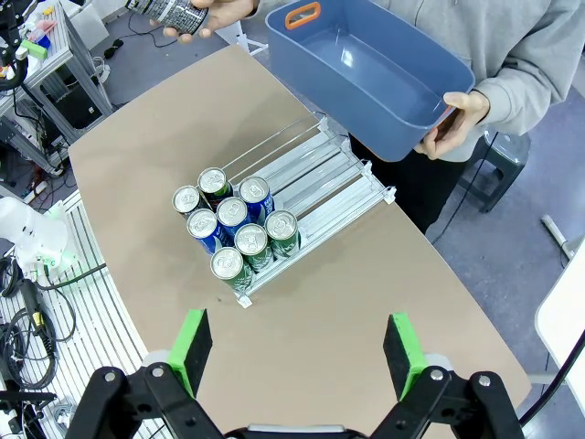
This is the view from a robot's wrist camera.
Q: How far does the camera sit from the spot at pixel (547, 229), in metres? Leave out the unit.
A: 1.526
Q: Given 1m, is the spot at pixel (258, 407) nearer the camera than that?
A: Yes.
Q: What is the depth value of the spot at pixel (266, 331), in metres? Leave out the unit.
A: 0.596
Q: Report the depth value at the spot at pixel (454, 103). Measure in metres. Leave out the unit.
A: 0.358
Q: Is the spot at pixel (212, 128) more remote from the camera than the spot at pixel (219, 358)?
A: Yes.
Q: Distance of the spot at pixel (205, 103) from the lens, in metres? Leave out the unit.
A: 0.795
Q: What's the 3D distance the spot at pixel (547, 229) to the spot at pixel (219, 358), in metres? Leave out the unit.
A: 1.916
